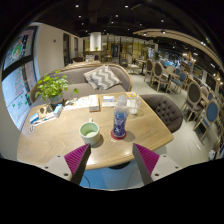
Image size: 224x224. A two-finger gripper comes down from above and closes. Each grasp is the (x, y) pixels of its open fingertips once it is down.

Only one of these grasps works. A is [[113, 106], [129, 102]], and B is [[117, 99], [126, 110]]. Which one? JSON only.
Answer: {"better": "A", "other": "slips"}

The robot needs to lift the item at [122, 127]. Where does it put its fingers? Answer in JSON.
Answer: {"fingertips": [[112, 106], [130, 103]]}

